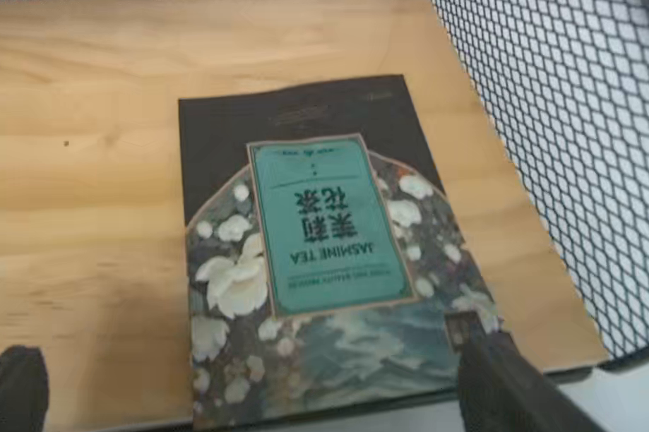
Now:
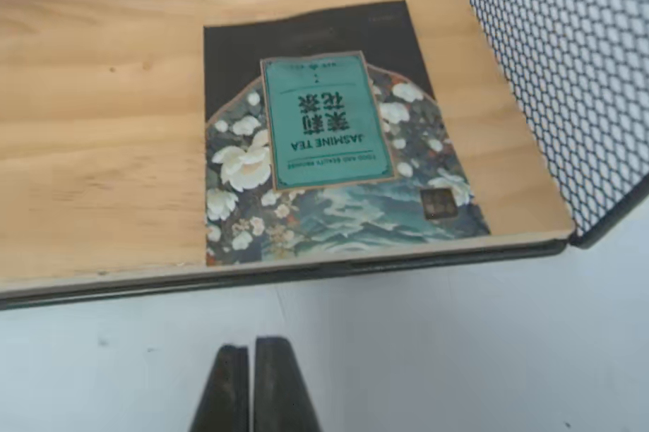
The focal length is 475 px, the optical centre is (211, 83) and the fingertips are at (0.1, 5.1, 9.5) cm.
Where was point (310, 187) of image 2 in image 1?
[317, 313]
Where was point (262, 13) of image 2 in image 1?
[245, 80]
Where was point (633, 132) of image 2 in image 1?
out of view
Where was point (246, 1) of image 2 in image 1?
[224, 62]
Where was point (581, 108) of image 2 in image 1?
[601, 211]
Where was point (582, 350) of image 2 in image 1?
out of view
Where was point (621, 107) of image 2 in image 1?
[639, 212]
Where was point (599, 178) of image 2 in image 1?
[631, 298]
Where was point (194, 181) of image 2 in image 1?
[174, 299]
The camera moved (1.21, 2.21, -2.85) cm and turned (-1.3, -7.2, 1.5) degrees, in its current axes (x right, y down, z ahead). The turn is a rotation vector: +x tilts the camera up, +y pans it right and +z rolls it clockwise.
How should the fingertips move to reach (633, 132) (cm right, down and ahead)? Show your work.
Match in image 1: out of view, so can't triangulate
Depth ≈ 12.5 cm
Right of the camera = (x - centre x) · depth / focal length = (633 - 211) · 12.5 / 475 = 11.1 cm
Down from the camera = (y - centre y) · depth / focal length = (132 - 83) · 12.5 / 475 = 1.3 cm
Offset = (right, down, depth) - fingertips = (11.1, 1.3, 12.5) - (0.1, 5.1, 9.5) = (11.0, -3.8, 3.0) cm
If I closed now, would that point be between the fingertips? no
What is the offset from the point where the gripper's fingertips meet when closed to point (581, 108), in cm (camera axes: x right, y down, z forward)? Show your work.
Match in image 1: (601, 211)
Lens distortion: small
With the camera's turn undone = (601, 211) rotated by (1.3, 7.2, -1.5) degrees = (714, 202)
Disparity in x = 714 - 581 = 133 px
Pixels from centre = 714 - 211 = 503 px
Depth = (focal length · move right - pixels from centre · move ahead) / disparity = (475 · 1.21 - 503 · (-2.85)) / 133 = (574.75 - (-1433.55)) / 133 = 2008.3 / 133 = 15.1 cm
Right of the camera = (x - centre x) · depth / focal length = (581 - 211) · 15.1 / 475 = 11.8 cm
Down from the camera = (y - centre y) · depth / focal length = (108 - 83) · 15.1 / 475 = 0.8 cm
Offset = (right, down, depth) - fingertips = (11.8, 0.8, 15.1) - (0.1, 5.1, 9.5) = (11.7, -4.3, 5.6) cm
If I closed now, would that point be between the fingertips? no
